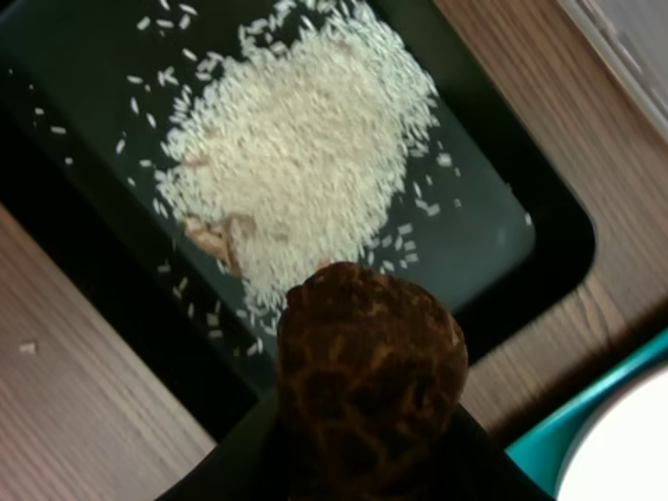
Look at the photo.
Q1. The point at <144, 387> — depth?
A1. 24.6 cm.

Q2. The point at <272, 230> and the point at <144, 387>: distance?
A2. 11.1 cm.

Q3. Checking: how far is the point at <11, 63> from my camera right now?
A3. 22.6 cm.

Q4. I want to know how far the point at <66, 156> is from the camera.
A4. 23.0 cm.

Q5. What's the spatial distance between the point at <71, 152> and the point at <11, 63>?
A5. 4.9 cm.

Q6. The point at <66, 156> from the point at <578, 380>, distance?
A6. 28.5 cm.

